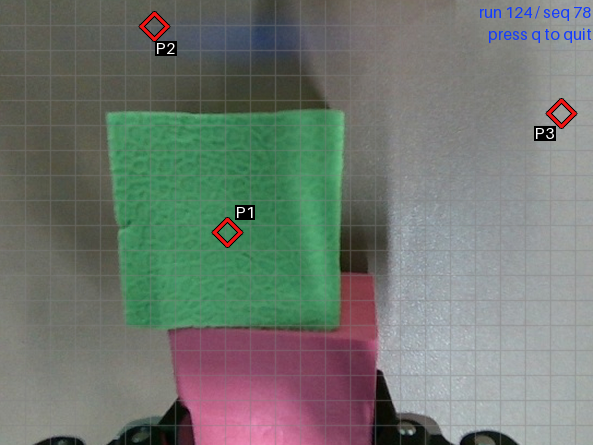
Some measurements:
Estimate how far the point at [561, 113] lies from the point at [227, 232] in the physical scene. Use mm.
roughly 136 millimeters

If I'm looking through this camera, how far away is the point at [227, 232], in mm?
I'd say 114 millimeters.

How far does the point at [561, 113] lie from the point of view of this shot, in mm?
I'd say 158 millimeters.

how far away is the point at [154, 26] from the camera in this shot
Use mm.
The camera is 160 millimeters from the point at [154, 26].

